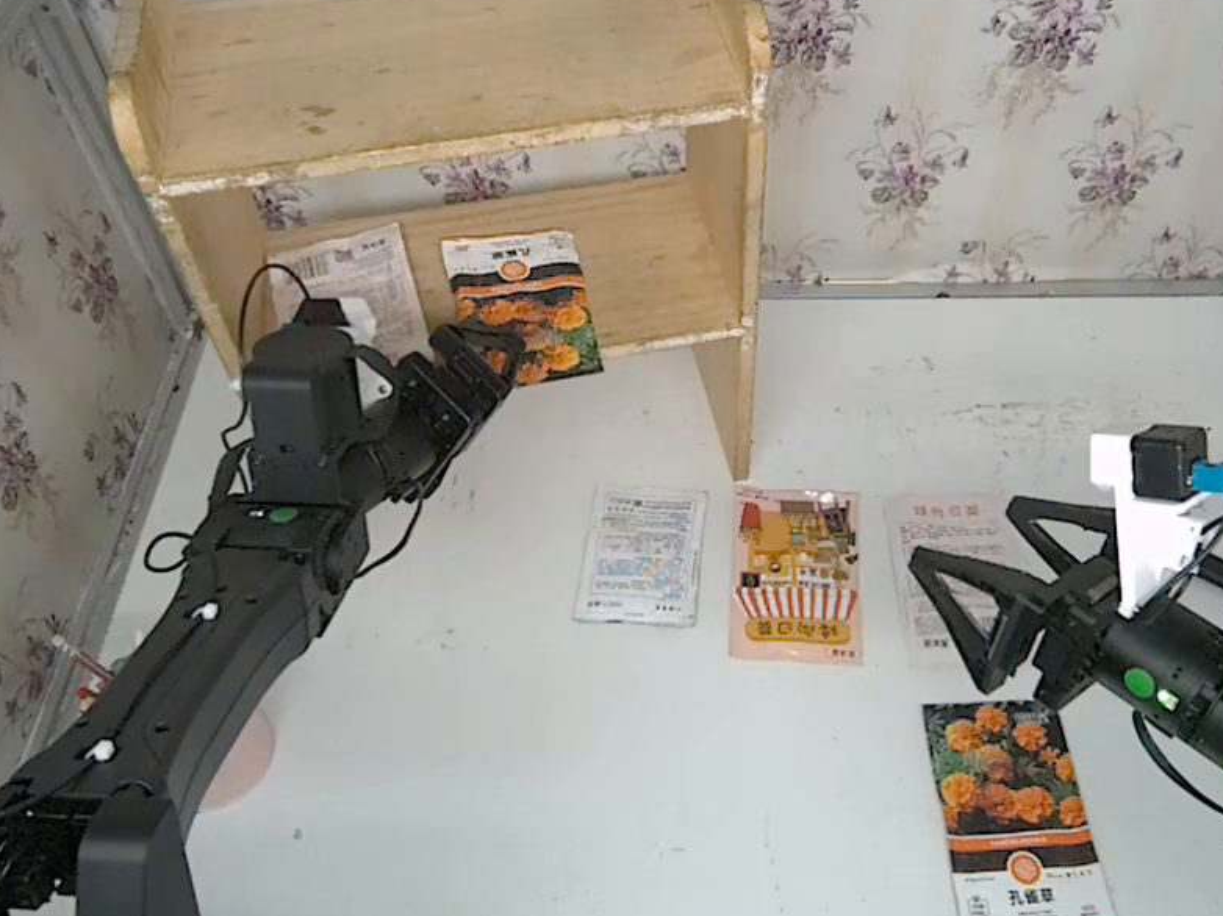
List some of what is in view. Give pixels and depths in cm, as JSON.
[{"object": "white printed seed packet", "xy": [646, 544], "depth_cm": 102.7}]
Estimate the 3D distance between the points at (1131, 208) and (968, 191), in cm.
17.9
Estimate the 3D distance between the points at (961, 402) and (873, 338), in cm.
12.4
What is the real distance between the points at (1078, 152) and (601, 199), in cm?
50.2
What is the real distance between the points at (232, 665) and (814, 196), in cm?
81.4
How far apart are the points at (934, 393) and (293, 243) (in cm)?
62.2
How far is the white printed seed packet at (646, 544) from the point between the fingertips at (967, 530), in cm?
43.3
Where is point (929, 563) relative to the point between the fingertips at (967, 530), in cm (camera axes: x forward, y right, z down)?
-4.2, -3.0, 1.2
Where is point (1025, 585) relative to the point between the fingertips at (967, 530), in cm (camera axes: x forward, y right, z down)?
-9.6, 0.5, 1.5
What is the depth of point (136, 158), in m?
0.68
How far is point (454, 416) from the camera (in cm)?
75.0
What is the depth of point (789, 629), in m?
0.97
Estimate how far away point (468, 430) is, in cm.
74.7
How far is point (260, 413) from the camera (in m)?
0.64
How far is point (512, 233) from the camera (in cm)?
97.3
